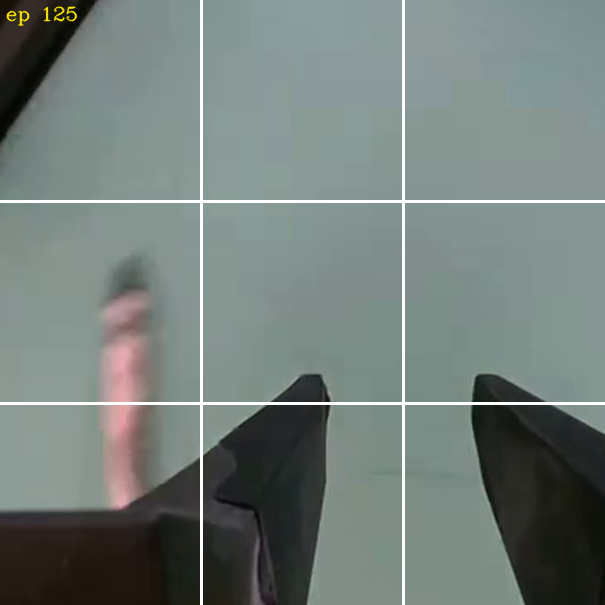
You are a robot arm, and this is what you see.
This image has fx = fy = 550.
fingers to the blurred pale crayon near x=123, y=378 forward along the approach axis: 55mm
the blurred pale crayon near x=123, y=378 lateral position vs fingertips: 81mm to the left
